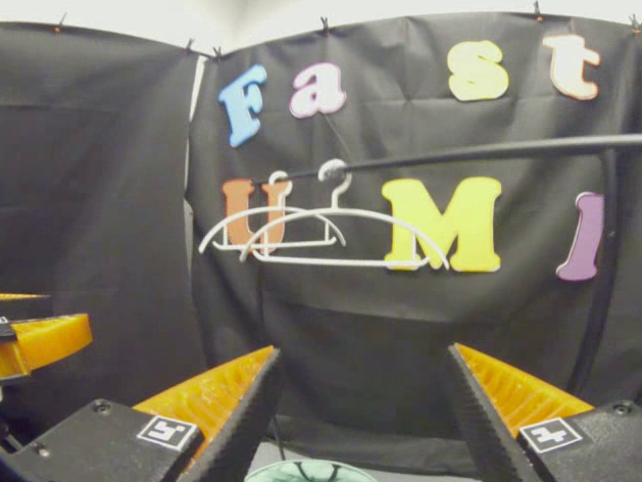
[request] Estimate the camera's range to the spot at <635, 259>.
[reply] approx. 23.5 inches
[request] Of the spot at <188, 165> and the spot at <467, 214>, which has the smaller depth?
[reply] the spot at <467, 214>
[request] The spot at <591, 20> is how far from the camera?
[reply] approx. 22.3 inches
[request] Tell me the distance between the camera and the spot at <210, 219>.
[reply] approx. 51.9 inches
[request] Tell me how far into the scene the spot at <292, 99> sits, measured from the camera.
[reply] approx. 44.3 inches
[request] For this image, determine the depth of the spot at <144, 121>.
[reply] approx. 45.1 inches
